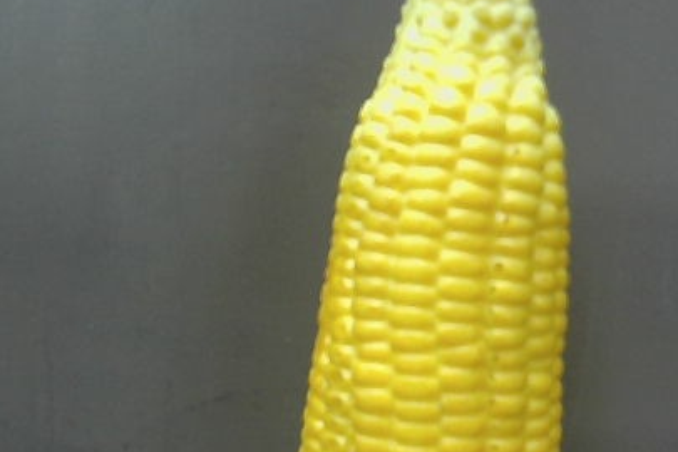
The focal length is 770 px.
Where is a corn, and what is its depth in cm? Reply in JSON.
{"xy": [434, 404], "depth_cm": 12.7}
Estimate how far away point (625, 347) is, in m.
0.170
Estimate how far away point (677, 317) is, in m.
0.168
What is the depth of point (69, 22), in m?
0.160
